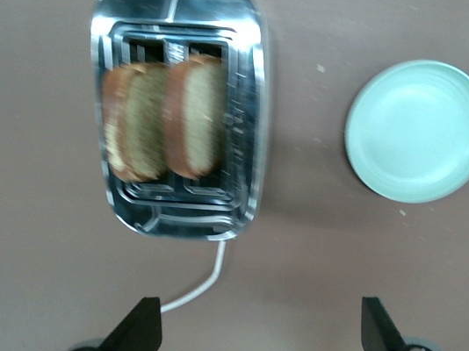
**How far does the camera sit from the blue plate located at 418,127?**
about 487 millimeters

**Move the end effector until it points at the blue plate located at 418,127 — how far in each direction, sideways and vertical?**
203 millimeters right; 102 millimeters up

